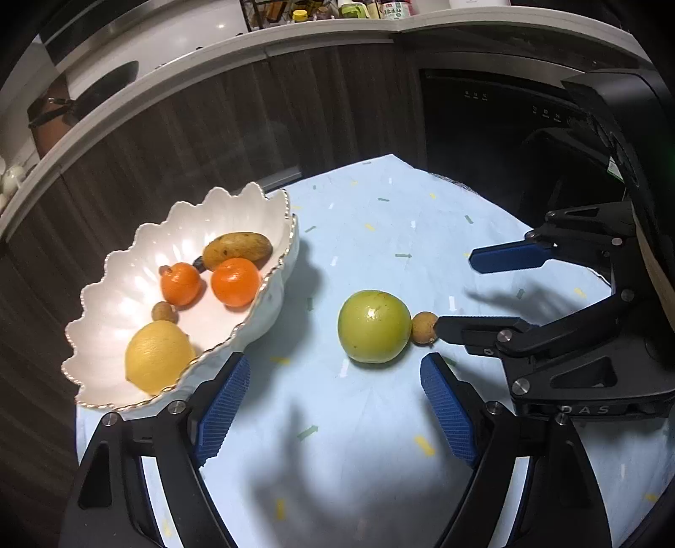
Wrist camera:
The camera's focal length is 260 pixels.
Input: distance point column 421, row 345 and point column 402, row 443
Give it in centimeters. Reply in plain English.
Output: Around 7.0 cm, point to point.
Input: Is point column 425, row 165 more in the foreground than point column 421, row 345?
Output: no
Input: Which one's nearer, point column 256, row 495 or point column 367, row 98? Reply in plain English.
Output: Point column 256, row 495 sits closer.
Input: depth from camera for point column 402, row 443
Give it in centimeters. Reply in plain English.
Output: Estimated at 12.9 cm.
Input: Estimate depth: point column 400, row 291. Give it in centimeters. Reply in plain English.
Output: It's 21.0 cm away.
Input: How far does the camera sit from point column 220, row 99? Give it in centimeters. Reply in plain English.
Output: Roughly 43.0 cm.
